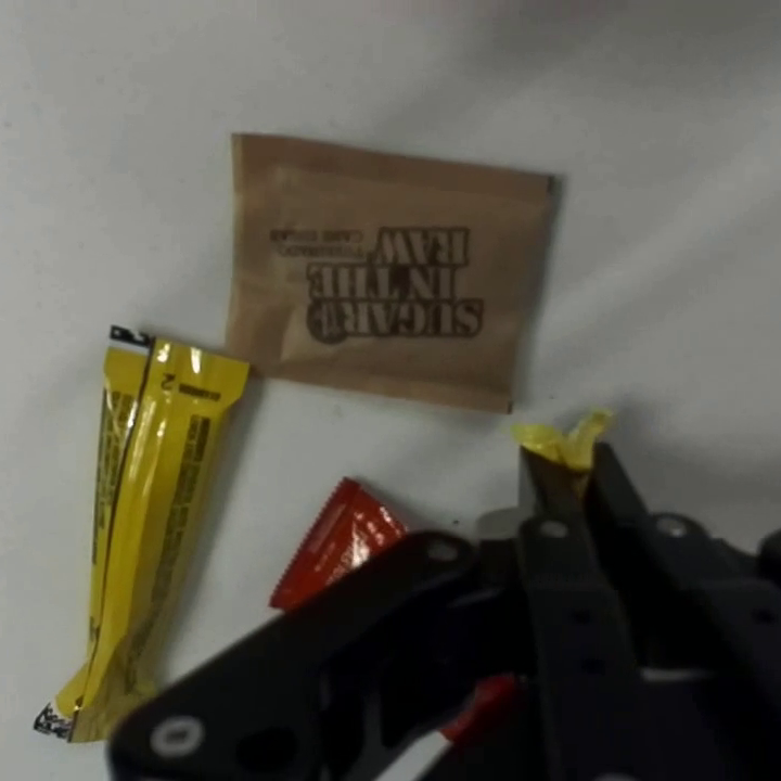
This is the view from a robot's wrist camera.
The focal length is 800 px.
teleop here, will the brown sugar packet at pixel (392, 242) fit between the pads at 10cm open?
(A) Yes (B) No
(A) Yes
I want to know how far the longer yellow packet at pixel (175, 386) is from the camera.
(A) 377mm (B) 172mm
(B) 172mm
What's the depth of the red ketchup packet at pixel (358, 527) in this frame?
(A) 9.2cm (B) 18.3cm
(B) 18.3cm
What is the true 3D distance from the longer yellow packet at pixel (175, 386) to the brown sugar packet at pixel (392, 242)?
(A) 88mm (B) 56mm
(B) 56mm
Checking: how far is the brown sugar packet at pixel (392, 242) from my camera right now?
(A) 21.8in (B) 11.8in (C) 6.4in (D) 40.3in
(C) 6.4in
